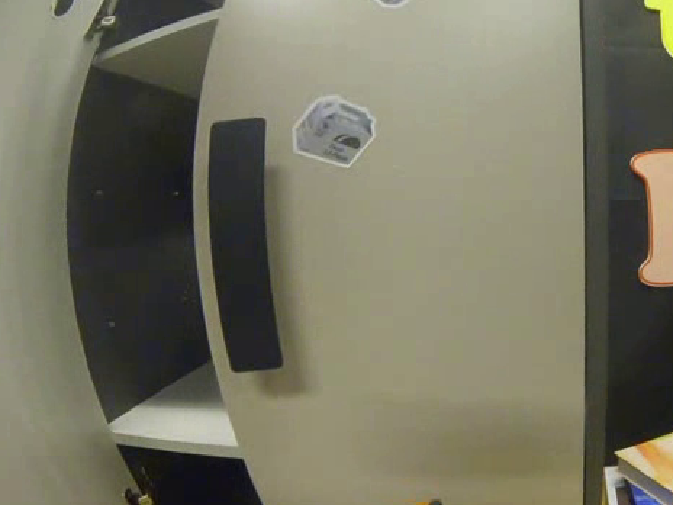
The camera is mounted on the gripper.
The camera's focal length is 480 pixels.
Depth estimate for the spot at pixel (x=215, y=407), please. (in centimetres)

48.6 cm

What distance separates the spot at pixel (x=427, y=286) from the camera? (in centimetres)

26.6 cm

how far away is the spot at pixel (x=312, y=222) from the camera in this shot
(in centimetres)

26.3 cm

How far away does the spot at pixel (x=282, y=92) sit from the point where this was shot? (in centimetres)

25.8 cm

